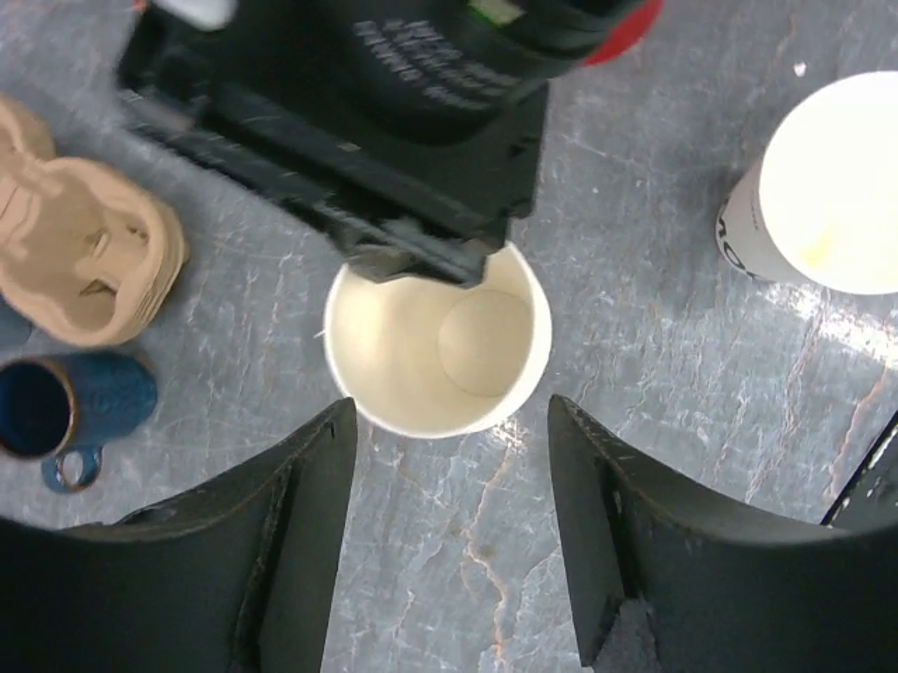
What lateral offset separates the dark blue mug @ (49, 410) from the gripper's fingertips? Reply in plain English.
Compared with the fingertips, the dark blue mug @ (49, 410) sits off to the side by 0.262m left.
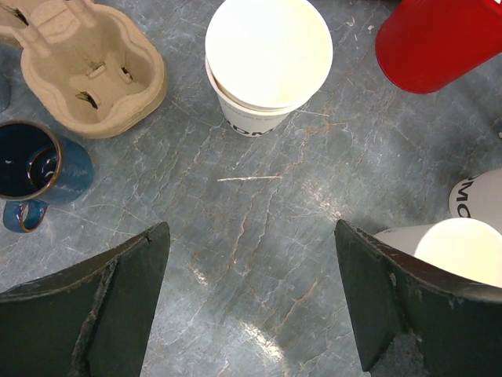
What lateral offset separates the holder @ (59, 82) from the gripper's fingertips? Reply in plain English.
Compared with the fingertips, the holder @ (59, 82) sits off to the side by 0.179m left.
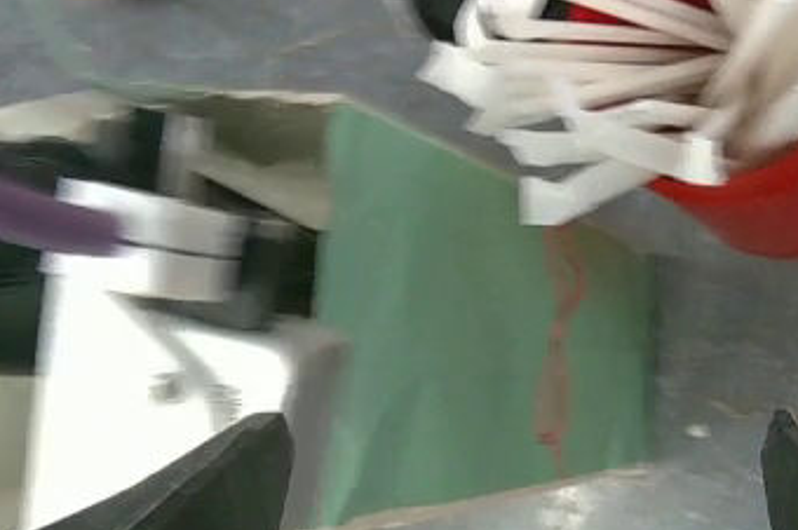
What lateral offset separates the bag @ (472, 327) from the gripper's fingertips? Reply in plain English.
Compared with the fingertips, the bag @ (472, 327) sits off to the side by 0.018m left.
